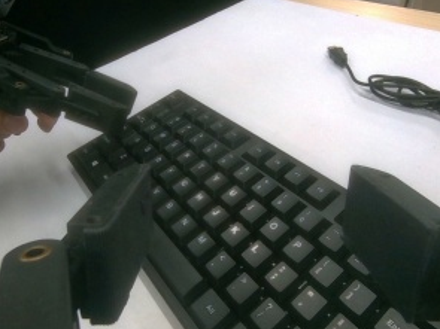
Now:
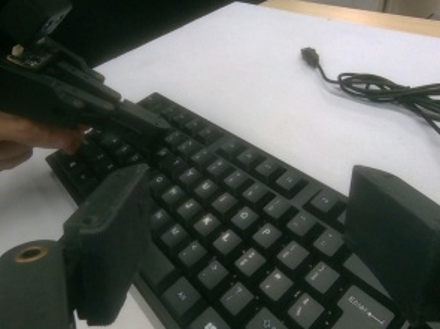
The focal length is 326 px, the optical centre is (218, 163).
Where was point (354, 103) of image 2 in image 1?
[385, 107]
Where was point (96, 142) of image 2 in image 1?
[118, 140]
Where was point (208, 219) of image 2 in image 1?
[235, 228]
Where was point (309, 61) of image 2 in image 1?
[336, 61]
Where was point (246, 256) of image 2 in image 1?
[277, 270]
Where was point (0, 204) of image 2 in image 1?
[22, 201]
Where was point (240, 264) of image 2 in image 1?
[271, 278]
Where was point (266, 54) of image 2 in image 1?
[291, 51]
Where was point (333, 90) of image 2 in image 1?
[362, 92]
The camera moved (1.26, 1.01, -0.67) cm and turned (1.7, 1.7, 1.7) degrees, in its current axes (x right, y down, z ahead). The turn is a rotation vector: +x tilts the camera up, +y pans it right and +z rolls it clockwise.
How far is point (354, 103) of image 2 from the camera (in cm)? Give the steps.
Same point in image 1: (385, 107)
Lens distortion: small
Corrected for the turn = (385, 107) rotated by (-1.7, -1.7, -1.7) degrees = (371, 113)
Disparity in x = 371 - 354 = 17 px
Pixels from centre = 371 - 218 = 153 px
Depth = (focal length × move right - pixels from centre × move ahead) / disparity = (326 × 1.26 - 153 × (-0.67)) / 17 = (410.76 - (-102.51)) / 17 = 513.27 / 17 = 30.2 cm
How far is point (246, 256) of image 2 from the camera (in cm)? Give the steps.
Same point in image 1: (277, 270)
Lens distortion: small
Corrected for the turn = (277, 270) rotated by (-1.7, -1.7, -1.7) degrees = (271, 279)
Disparity in x = 271 - 246 = 25 px
Pixels from centre = 271 - 218 = 53 px
Depth = (focal length × move right - pixels from centre × move ahead) / disparity = (326 × 1.26 - 53 × (-0.67)) / 25 = (410.76 - (-35.51)) / 25 = 446.27 / 25 = 17.9 cm
